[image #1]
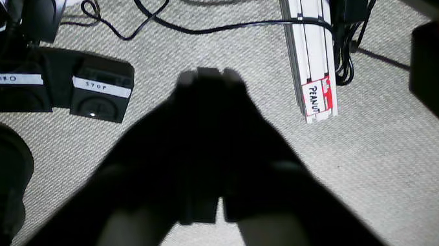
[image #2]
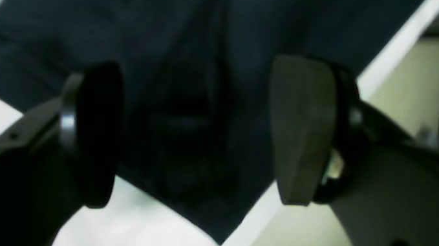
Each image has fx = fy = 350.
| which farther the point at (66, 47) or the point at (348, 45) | The point at (348, 45) |
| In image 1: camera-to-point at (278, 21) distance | 0.512 metres |
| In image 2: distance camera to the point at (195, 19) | 0.202 metres |
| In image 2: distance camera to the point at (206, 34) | 0.206 metres |
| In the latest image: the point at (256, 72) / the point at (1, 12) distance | 0.147 metres |
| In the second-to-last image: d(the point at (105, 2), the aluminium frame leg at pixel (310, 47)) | 0.308 metres |
